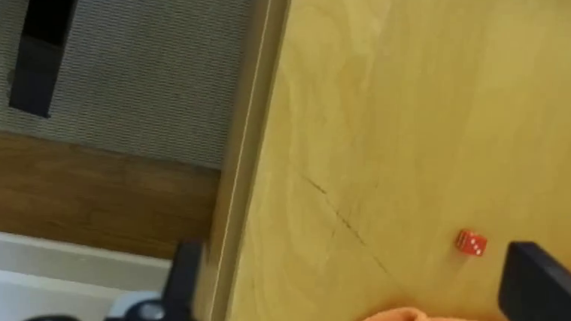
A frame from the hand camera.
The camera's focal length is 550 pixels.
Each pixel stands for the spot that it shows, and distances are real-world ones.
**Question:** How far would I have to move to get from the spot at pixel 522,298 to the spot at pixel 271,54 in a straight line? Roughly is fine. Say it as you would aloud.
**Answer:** two hundred ninety-five millimetres

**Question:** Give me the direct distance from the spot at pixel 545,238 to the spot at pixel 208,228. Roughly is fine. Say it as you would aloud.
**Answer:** eight hundred fifty-seven millimetres

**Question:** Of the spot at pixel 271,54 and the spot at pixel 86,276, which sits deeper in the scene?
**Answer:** the spot at pixel 86,276

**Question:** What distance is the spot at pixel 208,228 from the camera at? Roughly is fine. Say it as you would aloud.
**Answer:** one thousand two hundred ten millimetres

